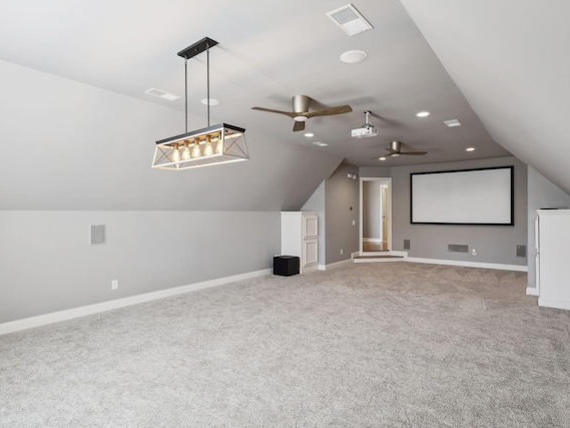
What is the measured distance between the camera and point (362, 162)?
9.20 m

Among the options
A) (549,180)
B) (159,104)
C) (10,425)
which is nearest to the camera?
(10,425)

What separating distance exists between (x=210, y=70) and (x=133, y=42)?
76cm

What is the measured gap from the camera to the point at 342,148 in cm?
719

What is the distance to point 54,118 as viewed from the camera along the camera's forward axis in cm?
381

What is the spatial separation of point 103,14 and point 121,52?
60 cm

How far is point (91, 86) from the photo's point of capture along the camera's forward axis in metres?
3.78

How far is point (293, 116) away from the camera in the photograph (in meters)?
4.05

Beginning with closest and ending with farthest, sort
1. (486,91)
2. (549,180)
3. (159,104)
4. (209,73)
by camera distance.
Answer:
(486,91)
(209,73)
(159,104)
(549,180)

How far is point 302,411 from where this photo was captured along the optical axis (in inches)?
98.2

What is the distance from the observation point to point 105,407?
2.61m

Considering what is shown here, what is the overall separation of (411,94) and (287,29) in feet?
6.68

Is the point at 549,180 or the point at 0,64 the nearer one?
the point at 0,64

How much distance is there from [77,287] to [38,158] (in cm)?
186

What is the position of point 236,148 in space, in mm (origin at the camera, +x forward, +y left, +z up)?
(5862, 808, 1103)

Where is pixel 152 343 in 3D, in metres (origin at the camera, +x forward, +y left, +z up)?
(3.86, 1.46, -1.43)

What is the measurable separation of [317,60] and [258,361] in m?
2.91

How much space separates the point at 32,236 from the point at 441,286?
662cm

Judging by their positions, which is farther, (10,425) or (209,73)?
(209,73)

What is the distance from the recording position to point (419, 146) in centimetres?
709

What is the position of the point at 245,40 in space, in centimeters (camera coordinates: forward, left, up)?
(283, 32, 142)

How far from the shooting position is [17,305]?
14.5ft

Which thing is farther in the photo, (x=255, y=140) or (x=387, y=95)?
(x=255, y=140)
